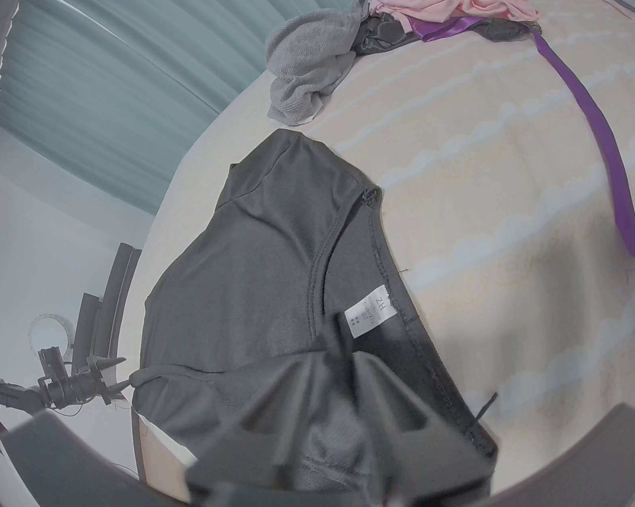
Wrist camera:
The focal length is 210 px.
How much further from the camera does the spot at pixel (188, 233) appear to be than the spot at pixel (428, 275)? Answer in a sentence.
From the camera, the spot at pixel (188, 233) is more distant than the spot at pixel (428, 275) by 29.7 cm.
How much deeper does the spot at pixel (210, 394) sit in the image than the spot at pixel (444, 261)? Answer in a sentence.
The depth of the spot at pixel (210, 394) exceeds that of the spot at pixel (444, 261) by 5.0 cm.
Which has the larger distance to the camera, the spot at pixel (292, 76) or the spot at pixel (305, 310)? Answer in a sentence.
Comparing how far the spot at pixel (292, 76) and the spot at pixel (305, 310) are from the camera, the farther is the spot at pixel (292, 76).
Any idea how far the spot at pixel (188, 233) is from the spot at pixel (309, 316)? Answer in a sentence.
Measured point to point, the spot at pixel (188, 233) and the spot at pixel (309, 316) are 38.7 cm apart.
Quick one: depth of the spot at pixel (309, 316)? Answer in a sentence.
Relative to the camera, the spot at pixel (309, 316) sits at a depth of 14.6 cm.
